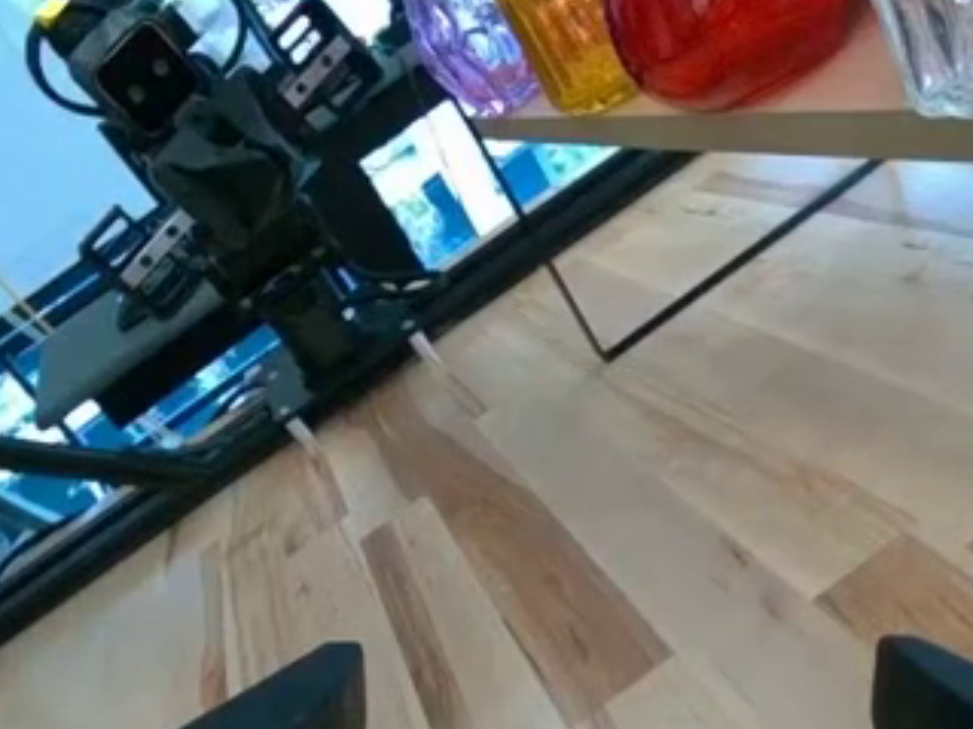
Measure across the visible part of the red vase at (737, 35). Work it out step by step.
Physical span ≈ 5.9 cm
Endpoints: (611, 35), (843, 35)
Apparent span = 843 − 611 = 232 px
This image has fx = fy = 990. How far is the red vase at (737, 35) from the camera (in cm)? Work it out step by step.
Distance from the camera = focal length × physical span / apparent span = 990 × 5.9 / 232 = 25.2 cm
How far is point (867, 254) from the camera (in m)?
0.48
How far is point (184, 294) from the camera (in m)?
0.53
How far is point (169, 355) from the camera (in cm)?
104.7
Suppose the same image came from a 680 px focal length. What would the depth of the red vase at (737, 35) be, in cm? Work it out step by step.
Distance from the camera = focal length × physical span / apparent span = 680 × 5.9 / 232 = 17.3 cm
